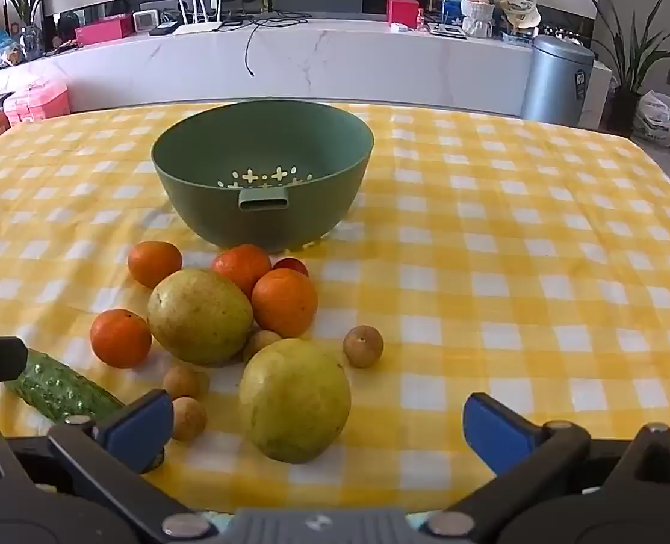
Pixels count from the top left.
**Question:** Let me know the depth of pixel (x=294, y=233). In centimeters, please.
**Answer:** 35

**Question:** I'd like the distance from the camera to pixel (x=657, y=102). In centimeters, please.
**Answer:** 164

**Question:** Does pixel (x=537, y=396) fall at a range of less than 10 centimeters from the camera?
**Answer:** no

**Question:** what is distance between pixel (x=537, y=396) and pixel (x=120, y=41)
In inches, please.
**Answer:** 82

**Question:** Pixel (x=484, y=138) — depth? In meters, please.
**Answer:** 0.59

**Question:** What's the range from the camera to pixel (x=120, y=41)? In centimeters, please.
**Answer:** 166

